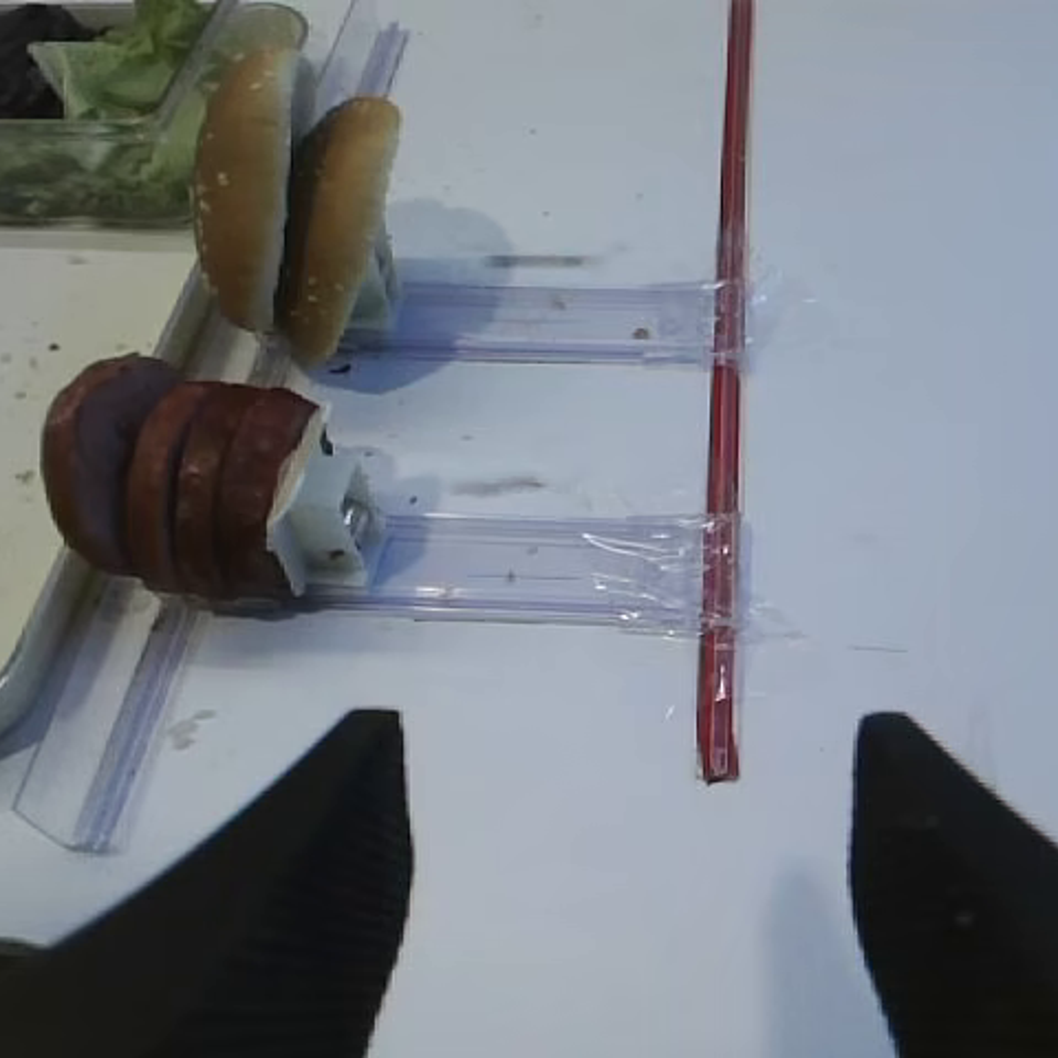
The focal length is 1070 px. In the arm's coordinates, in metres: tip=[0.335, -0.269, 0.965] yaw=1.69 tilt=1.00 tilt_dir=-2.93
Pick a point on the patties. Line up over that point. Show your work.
Patties: pixel (177, 483)
Where the gripper would land: (716, 1048)
Error right in the picture: about -0.137 m
Error up in the picture: about 0.131 m
Picture right, in the arm's axes = (cos(yaw), sin(yaw)) = (cos(1.69), sin(1.69)) = (-0.119, 0.993)
Picture up, in the arm's axes = (-sin(yaw), cos(yaw)) = (-0.993, -0.119)
Move = error right * picture right + error up * picture up = -0.137 * (-0.119, 0.993) + 0.131 * (-0.993, -0.119) = (-0.114, -0.152) m
Target = tip + move = (0.335, -0.269) + (-0.114, -0.152) = (0.221, -0.421) m
Distance to move = sqrt((-0.114)^2 + (-0.152)^2) = 0.190 m
Lined up to begin with (within 0.02 m)? 0.190 >= 0.02, so no
